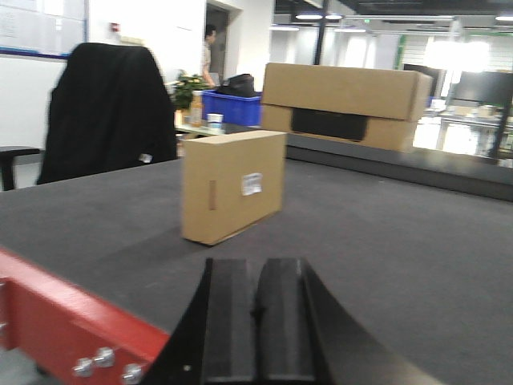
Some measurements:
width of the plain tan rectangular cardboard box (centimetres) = 15.3
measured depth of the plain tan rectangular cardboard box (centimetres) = 56.4
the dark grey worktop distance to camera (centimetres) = 67.7
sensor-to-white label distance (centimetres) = 61.0
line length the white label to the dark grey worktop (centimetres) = 24.9
